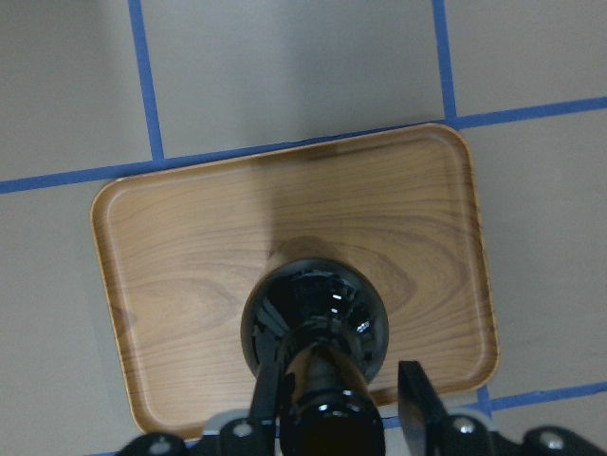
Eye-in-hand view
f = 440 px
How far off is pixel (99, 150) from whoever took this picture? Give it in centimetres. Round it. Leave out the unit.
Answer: 36
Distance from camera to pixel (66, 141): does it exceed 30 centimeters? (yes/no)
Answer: yes
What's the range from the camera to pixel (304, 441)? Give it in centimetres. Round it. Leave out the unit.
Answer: 12
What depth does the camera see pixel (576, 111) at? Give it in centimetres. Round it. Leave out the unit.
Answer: 36
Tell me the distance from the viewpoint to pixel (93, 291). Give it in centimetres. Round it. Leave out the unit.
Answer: 37
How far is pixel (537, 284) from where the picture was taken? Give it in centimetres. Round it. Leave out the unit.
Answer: 37
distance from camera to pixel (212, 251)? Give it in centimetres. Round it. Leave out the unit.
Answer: 36
